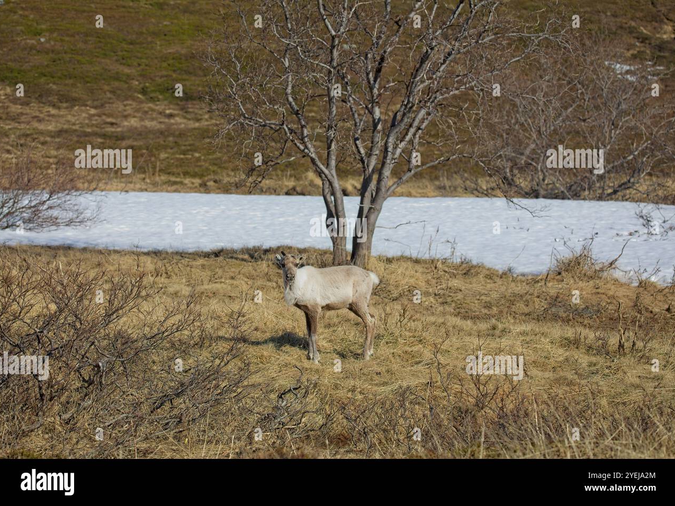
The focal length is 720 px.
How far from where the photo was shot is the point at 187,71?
160ft

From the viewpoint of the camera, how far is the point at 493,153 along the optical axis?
18933 mm

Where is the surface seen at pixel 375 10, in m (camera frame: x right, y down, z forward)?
(0.76, -4.83, 14.43)

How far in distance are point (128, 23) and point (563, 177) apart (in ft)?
135

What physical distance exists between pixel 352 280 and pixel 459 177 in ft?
69.6

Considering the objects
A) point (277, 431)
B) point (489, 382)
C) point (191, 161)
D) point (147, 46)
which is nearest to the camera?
point (277, 431)

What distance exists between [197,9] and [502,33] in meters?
50.7

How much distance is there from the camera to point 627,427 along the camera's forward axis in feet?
17.7

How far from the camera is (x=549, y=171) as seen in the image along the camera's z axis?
83.0 feet

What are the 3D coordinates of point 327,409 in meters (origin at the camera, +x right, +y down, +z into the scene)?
(-0.10, 1.57, 7.22)

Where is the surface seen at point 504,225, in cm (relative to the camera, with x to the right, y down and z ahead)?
(438, -73, 1903)

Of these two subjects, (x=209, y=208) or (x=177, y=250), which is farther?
(x=209, y=208)

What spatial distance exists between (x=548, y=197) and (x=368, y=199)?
13.2 metres

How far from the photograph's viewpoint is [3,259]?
1225cm

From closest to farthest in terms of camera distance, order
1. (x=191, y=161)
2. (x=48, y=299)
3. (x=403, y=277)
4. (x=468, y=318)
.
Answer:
(x=48, y=299) → (x=468, y=318) → (x=403, y=277) → (x=191, y=161)

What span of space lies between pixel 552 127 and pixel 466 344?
53.4ft

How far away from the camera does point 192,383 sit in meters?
6.55

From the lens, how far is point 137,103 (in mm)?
43920

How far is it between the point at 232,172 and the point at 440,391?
972 inches

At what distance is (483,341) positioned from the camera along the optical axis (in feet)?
32.4

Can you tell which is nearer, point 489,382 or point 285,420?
point 285,420

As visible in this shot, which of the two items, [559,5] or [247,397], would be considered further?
[559,5]
